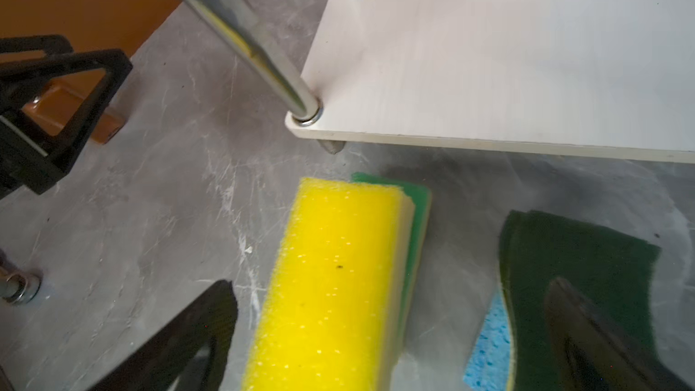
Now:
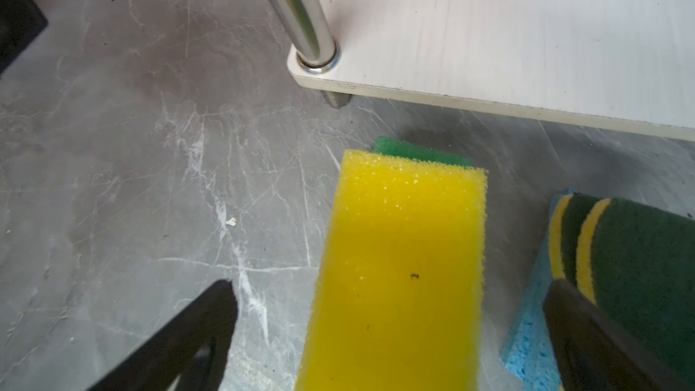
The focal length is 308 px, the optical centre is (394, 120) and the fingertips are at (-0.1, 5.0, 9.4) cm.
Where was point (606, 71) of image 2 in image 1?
[536, 103]
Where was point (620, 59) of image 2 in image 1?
[550, 92]
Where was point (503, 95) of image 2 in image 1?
[446, 131]
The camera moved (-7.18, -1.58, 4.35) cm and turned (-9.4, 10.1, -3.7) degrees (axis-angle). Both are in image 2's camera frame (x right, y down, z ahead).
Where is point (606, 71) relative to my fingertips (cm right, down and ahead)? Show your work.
Same point in image 1: (536, 103)
Lens distortion: small
Corrected for the turn = (536, 103) rotated by (9.4, -10.1, 3.7) degrees = (479, 61)
Disparity in x = 479 - 606 = -127 px
Pixels from centre = 479 - 394 = 85 px
Depth = (focal length * move right - pixels from centre * move ahead) / disparity = (308 * (-7.18) - 85 * 4.35) / (-127) = (-2211.44 - 369.75) / (-127) = -2581.19 / (-127) = 20.3 cm
Right of the camera ≈ 14.0 cm
Down from the camera ≈ -3.0 cm
From the fingertips = (right, down, depth) - fingertips = (14.0, -3.0, 20.3) - (-0.1, 5.0, 9.4) = (14.1, -8.0, 10.9) cm
Would the fingertips close on that exact spot? no
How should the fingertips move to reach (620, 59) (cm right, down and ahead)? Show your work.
Same point in image 1: (550, 92)
Lens distortion: small
Corrected for the turn = (550, 92) rotated by (9.4, -10.1, 3.7) degrees = (493, 52)
Disparity in x = 493 - 620 = -127 px
Pixels from centre = 493 - 394 = 99 px
Depth = (focal length * move right - pixels from centre * move ahead) / disparity = (308 * (-7.18) - 99 * 4.35) / (-127) = (-2211.44 - 430.65) / (-127) = -2642.09 / (-127) = 20.8 cm
Right of the camera ≈ 15.3 cm
Down from the camera ≈ -3.9 cm
From the fingertips = (right, down, depth) - fingertips = (15.3, -3.9, 20.8) - (-0.1, 5.0, 9.4) = (15.4, -8.9, 11.4) cm
Would the fingertips close on that exact spot? no
